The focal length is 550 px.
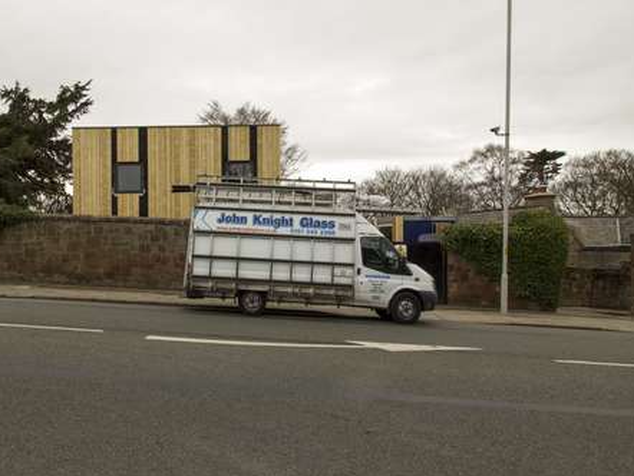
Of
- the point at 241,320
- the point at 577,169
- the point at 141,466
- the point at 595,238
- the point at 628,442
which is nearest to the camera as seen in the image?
the point at 141,466

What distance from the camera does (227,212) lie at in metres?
13.6

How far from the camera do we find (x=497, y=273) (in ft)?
62.1

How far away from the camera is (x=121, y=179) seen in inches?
946

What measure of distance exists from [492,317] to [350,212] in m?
5.67

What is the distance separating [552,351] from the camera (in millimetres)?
9879

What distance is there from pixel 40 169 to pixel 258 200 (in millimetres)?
21994

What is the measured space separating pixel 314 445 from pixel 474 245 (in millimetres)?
15329

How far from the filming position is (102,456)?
4359 mm

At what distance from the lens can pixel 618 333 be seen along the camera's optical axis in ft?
47.7

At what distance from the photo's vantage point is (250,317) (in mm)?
12943

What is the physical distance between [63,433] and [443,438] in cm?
333

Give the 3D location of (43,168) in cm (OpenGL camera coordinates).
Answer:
(-1540, 392, -3063)

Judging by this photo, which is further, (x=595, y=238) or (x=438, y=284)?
(x=595, y=238)

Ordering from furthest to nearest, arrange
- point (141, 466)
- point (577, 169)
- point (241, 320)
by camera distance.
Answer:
point (577, 169), point (241, 320), point (141, 466)

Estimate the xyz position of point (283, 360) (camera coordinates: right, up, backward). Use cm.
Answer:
(-48, -173, -790)

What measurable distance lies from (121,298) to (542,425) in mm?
12863

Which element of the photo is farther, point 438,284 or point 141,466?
point 438,284

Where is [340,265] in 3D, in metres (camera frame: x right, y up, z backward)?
(0.57, -0.67, -13.55)

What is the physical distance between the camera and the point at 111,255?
18.9 meters

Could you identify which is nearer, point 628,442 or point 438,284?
point 628,442

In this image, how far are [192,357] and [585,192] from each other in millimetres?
56677

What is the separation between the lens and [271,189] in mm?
14010
